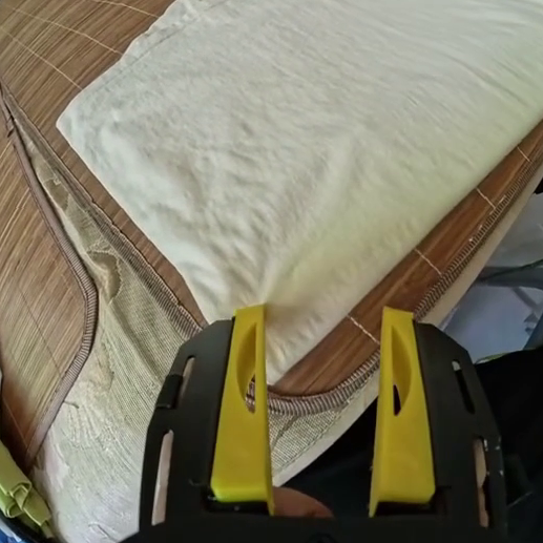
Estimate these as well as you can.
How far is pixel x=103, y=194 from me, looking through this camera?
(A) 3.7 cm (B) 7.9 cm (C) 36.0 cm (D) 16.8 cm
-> C
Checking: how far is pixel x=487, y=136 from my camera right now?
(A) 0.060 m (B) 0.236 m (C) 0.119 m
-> B
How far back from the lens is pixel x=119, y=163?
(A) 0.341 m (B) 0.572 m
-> A
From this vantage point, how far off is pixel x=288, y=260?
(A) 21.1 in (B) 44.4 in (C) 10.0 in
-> C
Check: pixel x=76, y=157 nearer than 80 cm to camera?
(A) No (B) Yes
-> B
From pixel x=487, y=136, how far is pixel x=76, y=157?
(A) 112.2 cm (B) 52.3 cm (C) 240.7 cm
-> B
